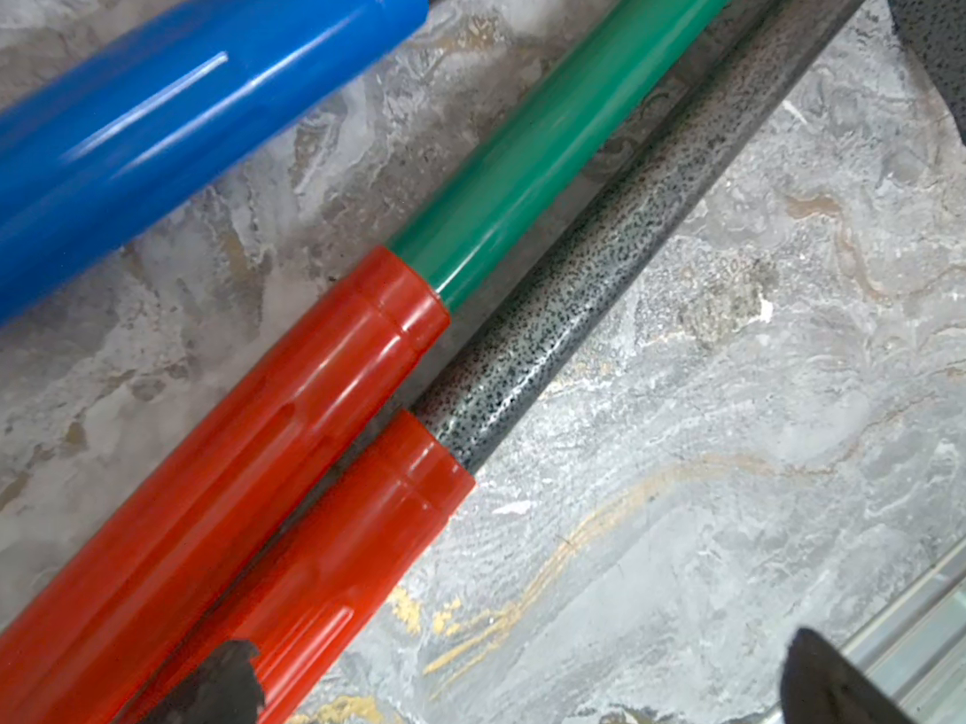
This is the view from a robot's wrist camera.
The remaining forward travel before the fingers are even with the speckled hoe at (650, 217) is 84 millimetres.
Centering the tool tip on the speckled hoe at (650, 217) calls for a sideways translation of 34 millimetres right.
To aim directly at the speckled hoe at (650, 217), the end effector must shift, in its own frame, up.
